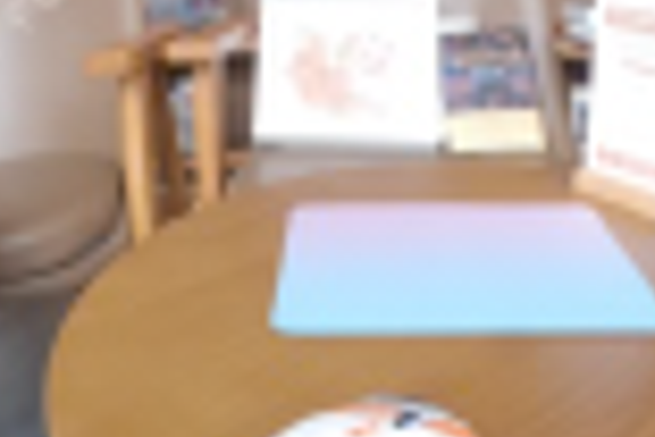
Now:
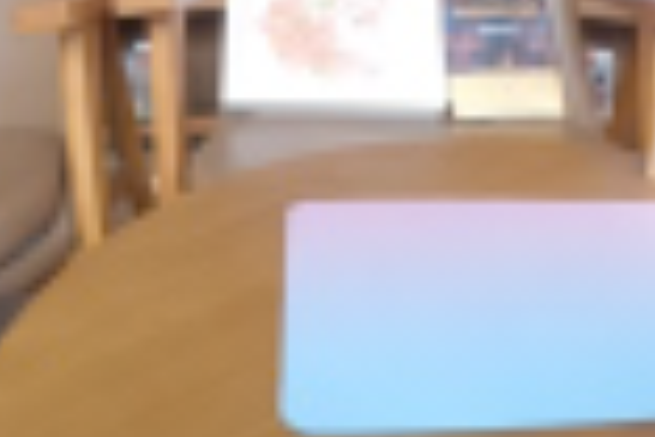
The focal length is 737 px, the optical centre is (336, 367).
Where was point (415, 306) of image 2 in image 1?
[370, 268]
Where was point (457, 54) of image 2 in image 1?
[452, 96]
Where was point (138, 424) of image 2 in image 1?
[182, 329]
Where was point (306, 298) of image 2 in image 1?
[297, 263]
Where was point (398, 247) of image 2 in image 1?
[366, 234]
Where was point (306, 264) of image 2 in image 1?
[300, 244]
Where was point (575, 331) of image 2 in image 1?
[477, 283]
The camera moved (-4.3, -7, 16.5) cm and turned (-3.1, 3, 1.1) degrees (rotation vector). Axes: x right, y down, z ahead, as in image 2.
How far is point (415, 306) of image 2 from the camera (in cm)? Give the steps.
In image 1: (370, 268)
Lens distortion: small
Without the rotation = (370, 268) rotated by (3.1, -3, -1.1) degrees = (329, 227)
Shift in x = 329 - 415 = -86 px
Pixels from centre = 329 - 336 = -7 px
Depth = (focal length * move right - pixels from centre * move ahead) / shift = (737 * (-4.3) - (-7) * 16.5) / (-86) = (-3169.1 - (-115.5)) / (-86) = -3053.6 / (-86) = 35.5 cm
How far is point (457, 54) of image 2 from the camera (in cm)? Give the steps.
In image 1: (452, 96)
Lens distortion: too large to triangulate
Depth ≈ 90.2 cm
